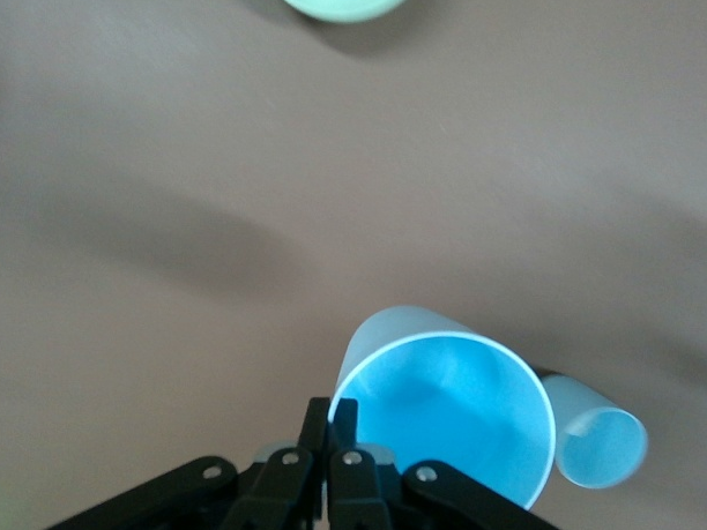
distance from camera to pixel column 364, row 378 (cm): 22.9
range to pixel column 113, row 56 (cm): 35.6
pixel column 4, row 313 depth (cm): 39.8
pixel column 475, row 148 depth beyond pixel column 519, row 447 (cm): 22.8
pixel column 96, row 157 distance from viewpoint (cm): 37.2
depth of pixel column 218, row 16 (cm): 35.3
